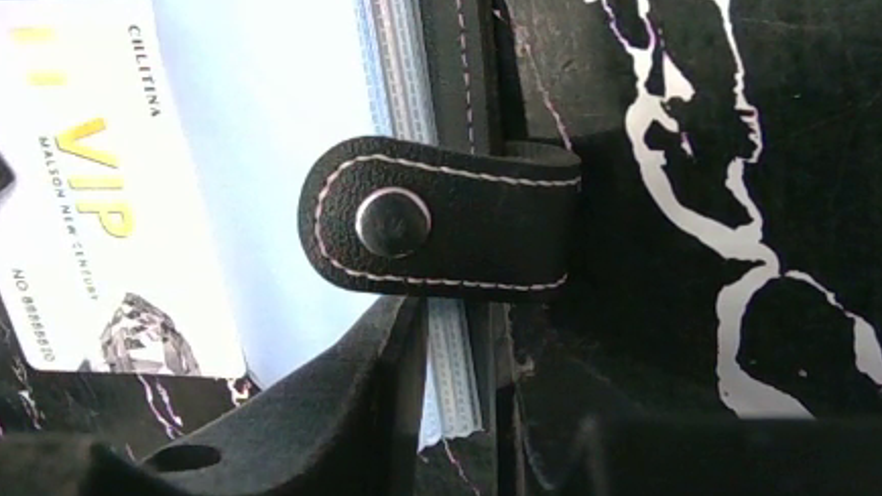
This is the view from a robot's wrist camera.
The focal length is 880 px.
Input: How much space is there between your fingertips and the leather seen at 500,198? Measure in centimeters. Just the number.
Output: 3.5
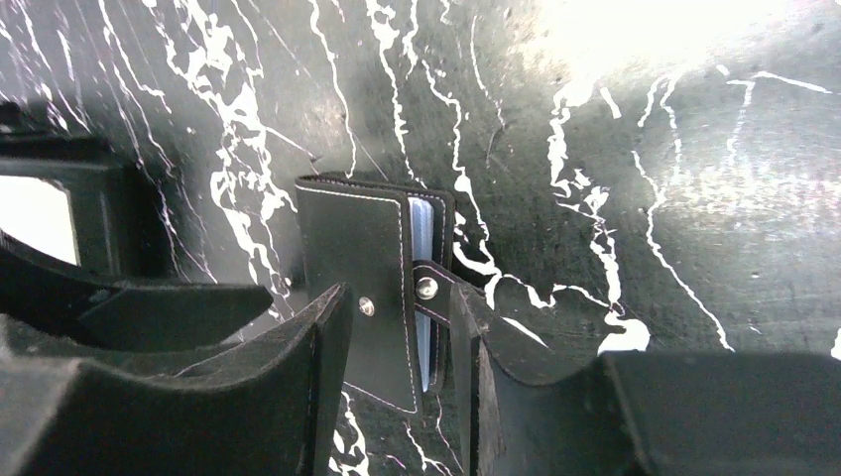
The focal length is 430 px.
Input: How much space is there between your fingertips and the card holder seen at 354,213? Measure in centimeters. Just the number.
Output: 4.4
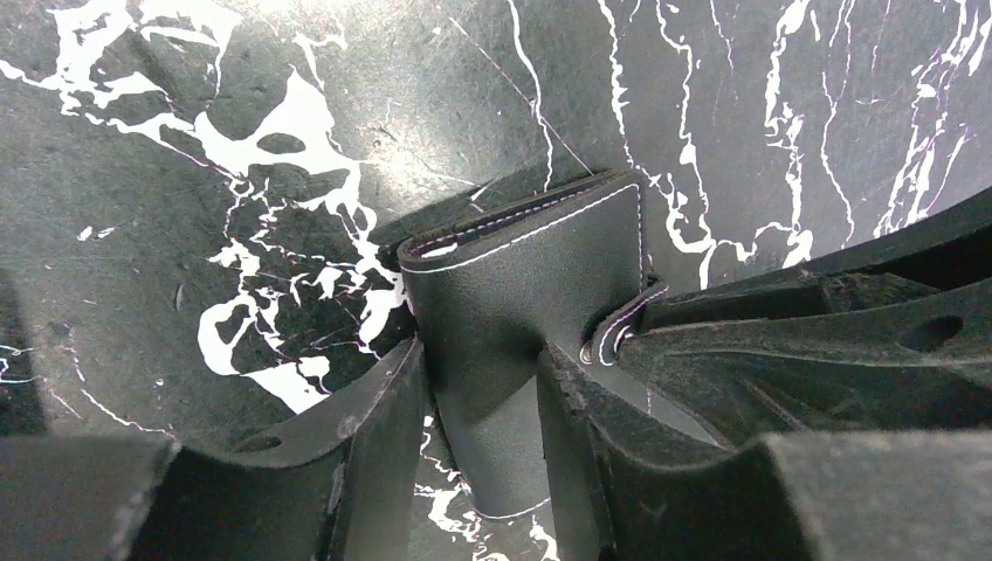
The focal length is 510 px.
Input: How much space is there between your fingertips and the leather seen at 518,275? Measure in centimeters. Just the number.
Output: 2.7
